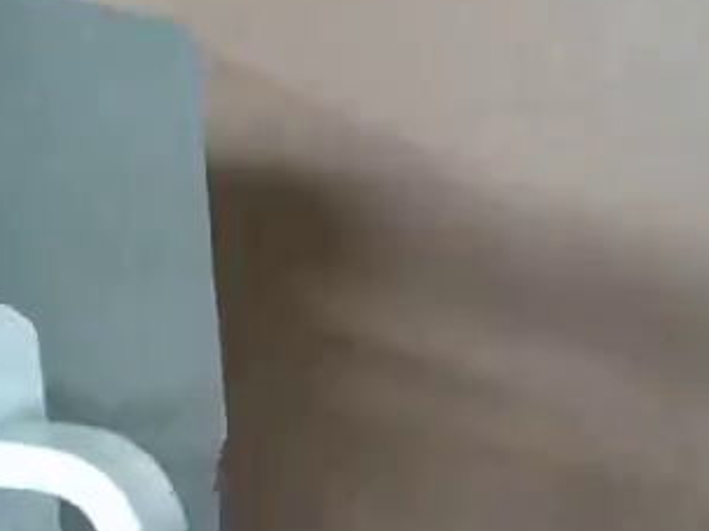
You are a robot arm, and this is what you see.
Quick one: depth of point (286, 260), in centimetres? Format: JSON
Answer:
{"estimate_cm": 40.3}
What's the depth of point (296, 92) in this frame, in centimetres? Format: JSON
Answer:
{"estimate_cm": 39.1}
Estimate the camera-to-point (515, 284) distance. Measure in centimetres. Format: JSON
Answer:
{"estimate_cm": 37.1}
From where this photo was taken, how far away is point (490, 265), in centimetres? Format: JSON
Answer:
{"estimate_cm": 37.4}
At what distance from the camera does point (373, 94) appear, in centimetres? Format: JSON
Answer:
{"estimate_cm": 38.0}
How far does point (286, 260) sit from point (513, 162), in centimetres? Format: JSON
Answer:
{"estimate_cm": 10.8}
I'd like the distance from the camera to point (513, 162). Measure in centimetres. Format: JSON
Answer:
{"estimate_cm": 36.6}
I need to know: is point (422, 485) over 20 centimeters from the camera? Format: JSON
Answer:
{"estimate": true}
